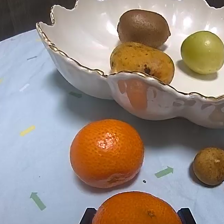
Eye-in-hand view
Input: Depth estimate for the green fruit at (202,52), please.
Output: Approximately 0.190 m.
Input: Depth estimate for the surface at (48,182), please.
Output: Approximately 0.135 m.
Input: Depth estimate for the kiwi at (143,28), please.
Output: Approximately 0.225 m.
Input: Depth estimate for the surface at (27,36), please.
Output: Approximately 0.343 m.
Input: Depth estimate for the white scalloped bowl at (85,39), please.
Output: Approximately 0.249 m.
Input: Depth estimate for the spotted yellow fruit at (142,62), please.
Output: Approximately 0.170 m.
